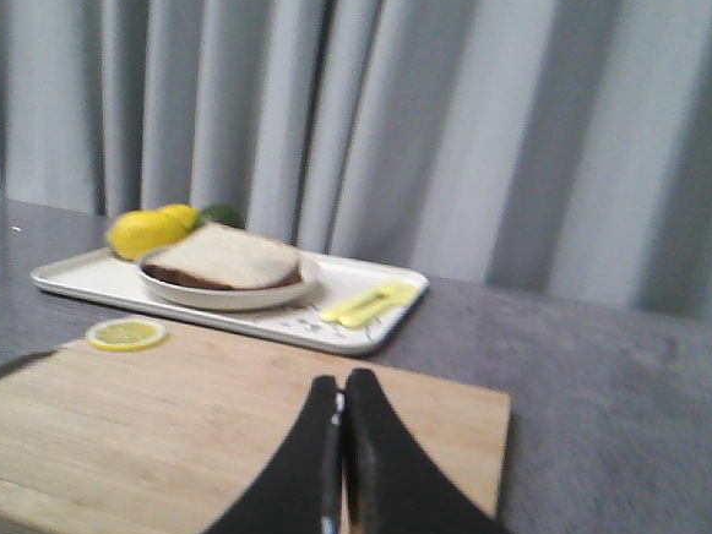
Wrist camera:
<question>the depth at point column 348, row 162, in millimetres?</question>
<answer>810 mm</answer>
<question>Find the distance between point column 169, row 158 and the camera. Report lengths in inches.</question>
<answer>36.8 in</answer>
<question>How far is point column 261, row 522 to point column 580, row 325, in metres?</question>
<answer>0.644 m</answer>
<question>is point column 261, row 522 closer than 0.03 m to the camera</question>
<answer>No</answer>
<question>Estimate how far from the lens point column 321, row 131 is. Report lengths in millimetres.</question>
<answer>810 mm</answer>
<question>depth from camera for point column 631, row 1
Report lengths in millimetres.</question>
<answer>700 mm</answer>
